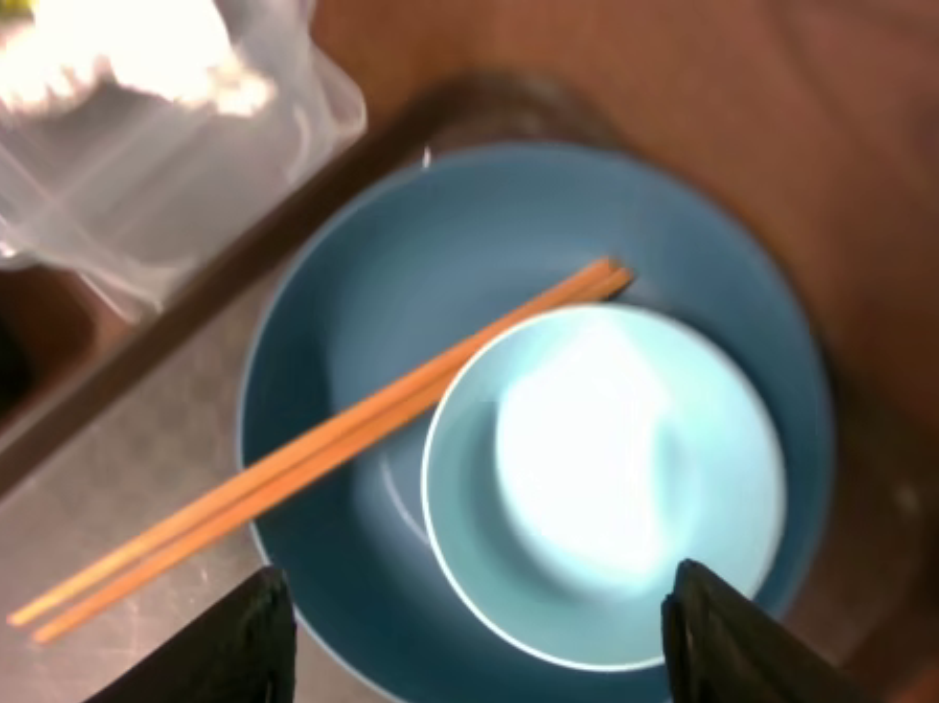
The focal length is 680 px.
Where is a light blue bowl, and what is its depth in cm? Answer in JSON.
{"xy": [603, 452], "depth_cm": 26.8}
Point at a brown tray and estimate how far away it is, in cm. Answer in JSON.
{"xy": [885, 599], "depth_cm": 26.6}
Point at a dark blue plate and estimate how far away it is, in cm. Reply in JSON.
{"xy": [477, 229], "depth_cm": 27.1}
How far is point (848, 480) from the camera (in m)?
0.275
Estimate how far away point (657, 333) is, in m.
0.245
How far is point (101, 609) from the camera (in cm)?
26.5
